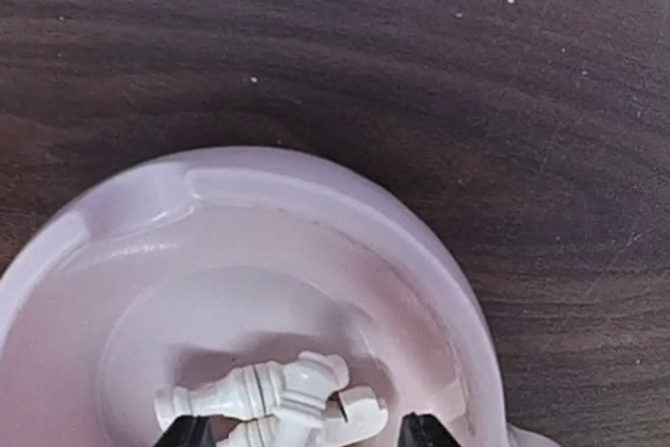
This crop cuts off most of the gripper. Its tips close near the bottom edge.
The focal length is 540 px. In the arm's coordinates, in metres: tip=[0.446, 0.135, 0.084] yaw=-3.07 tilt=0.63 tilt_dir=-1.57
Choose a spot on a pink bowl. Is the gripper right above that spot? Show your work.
Pink bowl: pixel (199, 264)
Where the gripper would land: (296, 383)
Error right in the image ≈ -0.026 m
Error up in the image ≈ 0.036 m
Image right, in the arm's axes = (cos(yaw), sin(yaw)) = (cos(-3.07), sin(-3.07)) = (-0.997, -0.072)
Image up, in the arm's axes = (-sin(yaw), cos(yaw)) = (0.072, -0.997)
Move = error right × image right + error up × image up = -0.026 × (-0.997, -0.072) + 0.036 × (0.072, -0.997) = (0.029, -0.034) m
Goal = tip + move = (0.446, 0.135) + (0.029, -0.034) = (0.475, 0.101) m
Distance to move = √(0.029² + (-0.034)²) = 0.045 m
Lined up (within 0.02 m)? 0.045 ≥ 0.02, so no
